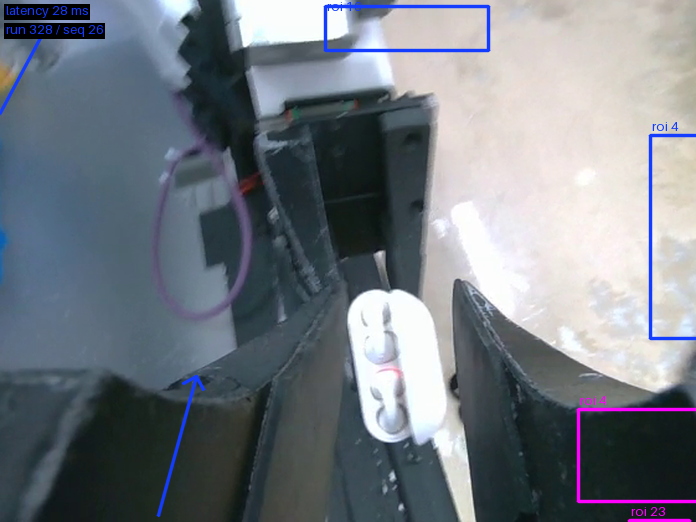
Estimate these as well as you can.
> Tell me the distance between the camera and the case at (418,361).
about 20.2 centimeters
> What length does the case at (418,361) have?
about 6.4 centimeters
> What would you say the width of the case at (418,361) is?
about 3.8 centimeters
